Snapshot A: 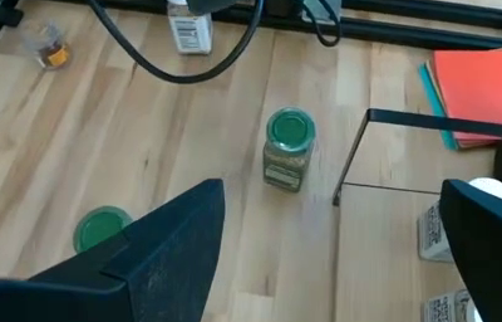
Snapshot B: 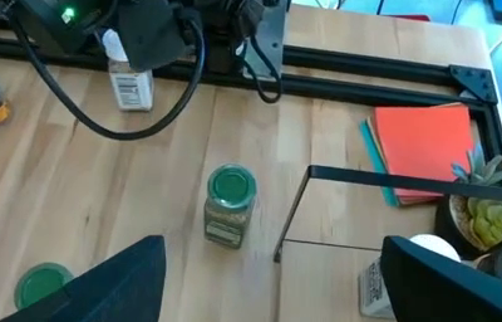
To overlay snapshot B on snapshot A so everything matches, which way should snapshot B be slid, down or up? up
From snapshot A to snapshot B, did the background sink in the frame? yes
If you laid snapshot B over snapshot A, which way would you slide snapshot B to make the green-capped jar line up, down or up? up
